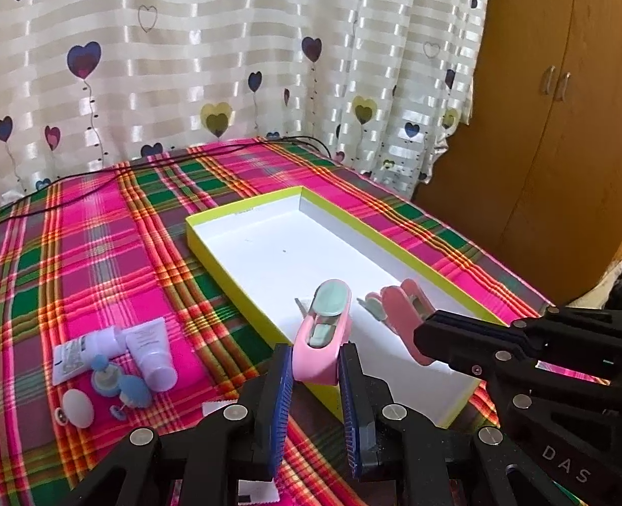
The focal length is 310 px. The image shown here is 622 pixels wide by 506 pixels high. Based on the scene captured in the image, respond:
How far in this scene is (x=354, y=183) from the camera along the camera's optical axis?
48.6 cm

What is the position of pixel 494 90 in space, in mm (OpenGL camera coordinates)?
(594, 543, -793)

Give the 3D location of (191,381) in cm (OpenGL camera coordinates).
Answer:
(-8.3, -8.7, -19.2)

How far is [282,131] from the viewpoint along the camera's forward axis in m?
0.722

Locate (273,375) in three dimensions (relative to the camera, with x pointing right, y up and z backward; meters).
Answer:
(-0.013, -0.040, -0.097)

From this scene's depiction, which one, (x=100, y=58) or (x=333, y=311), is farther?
(x=100, y=58)

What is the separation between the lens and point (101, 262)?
0.271 m

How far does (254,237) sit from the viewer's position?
32.8 cm

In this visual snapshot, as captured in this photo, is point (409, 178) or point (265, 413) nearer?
point (265, 413)

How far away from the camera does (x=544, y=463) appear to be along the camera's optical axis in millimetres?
58

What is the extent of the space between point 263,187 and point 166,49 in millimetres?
338

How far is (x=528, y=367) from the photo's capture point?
0.307 ft

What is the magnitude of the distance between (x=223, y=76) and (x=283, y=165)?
0.786 feet

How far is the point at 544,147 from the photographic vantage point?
2.433ft

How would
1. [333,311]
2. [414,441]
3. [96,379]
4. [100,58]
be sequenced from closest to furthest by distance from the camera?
[414,441] → [333,311] → [96,379] → [100,58]

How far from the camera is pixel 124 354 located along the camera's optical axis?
0.643ft

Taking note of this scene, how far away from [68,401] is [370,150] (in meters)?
0.875

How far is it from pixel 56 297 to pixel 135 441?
25.7 centimetres

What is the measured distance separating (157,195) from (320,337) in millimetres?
363

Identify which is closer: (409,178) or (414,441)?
(414,441)

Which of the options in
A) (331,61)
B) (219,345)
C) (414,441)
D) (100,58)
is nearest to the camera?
(414,441)

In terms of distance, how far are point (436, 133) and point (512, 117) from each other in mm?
275

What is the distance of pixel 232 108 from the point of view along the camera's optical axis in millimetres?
584
